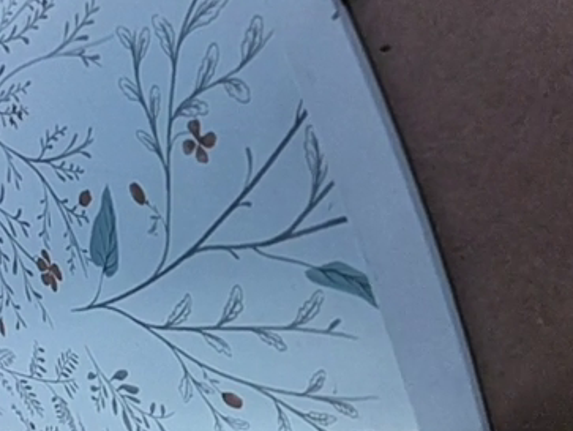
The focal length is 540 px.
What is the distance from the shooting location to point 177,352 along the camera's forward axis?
0.171m

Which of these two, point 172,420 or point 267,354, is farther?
point 172,420

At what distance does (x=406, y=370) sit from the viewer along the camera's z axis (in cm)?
11.0

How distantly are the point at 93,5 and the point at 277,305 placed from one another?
113 mm

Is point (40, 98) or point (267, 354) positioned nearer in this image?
point (267, 354)

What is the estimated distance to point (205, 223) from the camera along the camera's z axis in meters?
0.151

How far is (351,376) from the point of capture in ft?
0.436

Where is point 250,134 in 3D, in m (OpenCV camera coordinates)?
(-0.009, -0.020, 0.135)

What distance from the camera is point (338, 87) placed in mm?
107

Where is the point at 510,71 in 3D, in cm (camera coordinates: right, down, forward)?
(3.9, -2.5, 8.6)

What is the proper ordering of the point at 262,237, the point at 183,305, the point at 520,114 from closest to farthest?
the point at 520,114 → the point at 262,237 → the point at 183,305

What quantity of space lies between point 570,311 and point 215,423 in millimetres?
122

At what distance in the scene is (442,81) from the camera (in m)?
0.094

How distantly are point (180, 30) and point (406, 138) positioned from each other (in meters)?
0.076

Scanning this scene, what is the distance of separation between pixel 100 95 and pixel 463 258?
0.415 feet

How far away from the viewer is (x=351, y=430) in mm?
136

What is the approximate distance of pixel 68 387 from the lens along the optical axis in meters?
0.225

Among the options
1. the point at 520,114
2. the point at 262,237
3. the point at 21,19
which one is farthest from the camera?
the point at 21,19

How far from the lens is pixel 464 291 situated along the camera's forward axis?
100 mm

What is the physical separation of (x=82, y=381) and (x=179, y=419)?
6.2 centimetres

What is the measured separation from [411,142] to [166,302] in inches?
4.00

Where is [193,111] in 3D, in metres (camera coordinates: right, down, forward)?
(-0.026, -0.029, 0.145)

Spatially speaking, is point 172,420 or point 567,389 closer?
point 567,389
